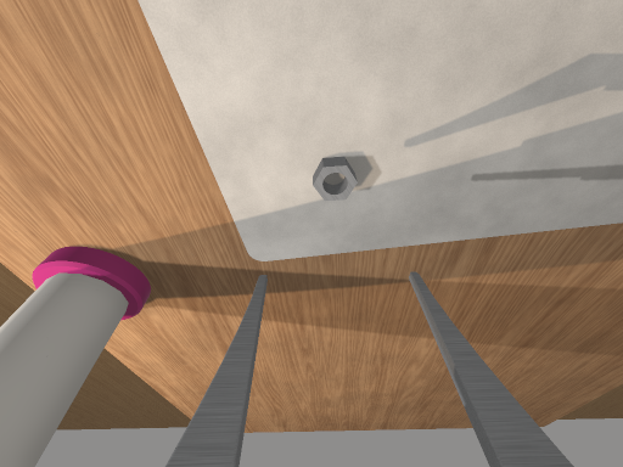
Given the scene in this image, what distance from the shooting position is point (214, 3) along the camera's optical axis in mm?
126

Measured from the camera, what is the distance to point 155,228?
217 millimetres

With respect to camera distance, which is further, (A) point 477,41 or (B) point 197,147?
(B) point 197,147

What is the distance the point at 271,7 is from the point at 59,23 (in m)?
0.107

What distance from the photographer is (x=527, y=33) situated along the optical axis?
134 millimetres

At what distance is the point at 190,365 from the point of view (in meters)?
0.388

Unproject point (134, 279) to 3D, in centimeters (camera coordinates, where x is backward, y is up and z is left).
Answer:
(-24.3, -4.2, 16.4)

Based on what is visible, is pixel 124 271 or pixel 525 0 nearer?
pixel 525 0

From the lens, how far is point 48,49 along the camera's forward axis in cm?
13.8

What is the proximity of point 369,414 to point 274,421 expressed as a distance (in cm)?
20.5

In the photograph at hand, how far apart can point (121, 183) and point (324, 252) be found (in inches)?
6.47

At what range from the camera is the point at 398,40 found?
0.445 feet

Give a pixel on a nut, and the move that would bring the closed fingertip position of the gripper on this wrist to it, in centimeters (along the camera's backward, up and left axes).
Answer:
[340, 187], offset (-6.6, 5.1, -0.8)

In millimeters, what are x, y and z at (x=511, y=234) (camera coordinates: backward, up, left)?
(-222, -1, -168)

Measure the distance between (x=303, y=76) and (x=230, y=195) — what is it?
0.095 m

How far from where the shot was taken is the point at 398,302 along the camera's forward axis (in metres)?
0.286

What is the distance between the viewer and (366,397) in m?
0.475

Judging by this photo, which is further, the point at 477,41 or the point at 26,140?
the point at 26,140
